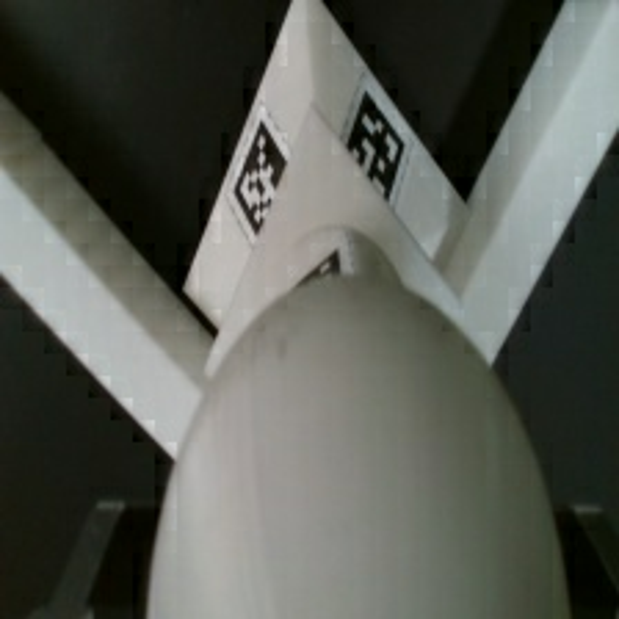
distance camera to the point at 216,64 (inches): 7
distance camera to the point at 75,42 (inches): 7
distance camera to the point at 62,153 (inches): 7
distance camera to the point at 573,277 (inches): 8
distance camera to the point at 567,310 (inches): 8
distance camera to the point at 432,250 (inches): 7
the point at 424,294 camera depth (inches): 5
